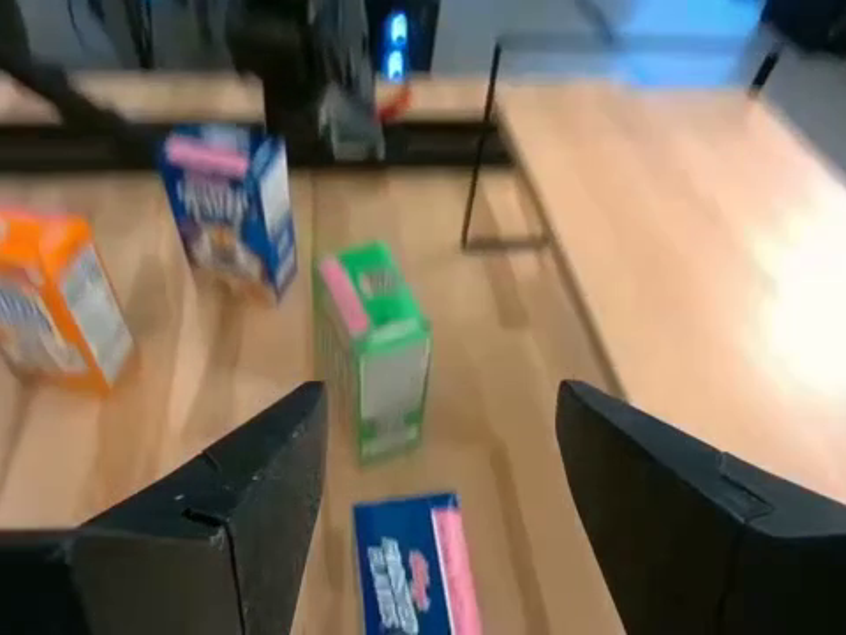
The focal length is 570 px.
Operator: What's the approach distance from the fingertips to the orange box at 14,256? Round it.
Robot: approx. 8 inches
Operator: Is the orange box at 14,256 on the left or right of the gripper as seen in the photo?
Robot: left
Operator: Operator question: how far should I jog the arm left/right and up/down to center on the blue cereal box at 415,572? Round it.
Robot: left 0 inches, down 4 inches
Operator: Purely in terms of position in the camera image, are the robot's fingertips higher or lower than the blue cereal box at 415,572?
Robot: higher
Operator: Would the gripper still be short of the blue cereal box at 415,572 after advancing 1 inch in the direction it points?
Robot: yep
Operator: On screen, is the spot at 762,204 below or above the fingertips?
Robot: above
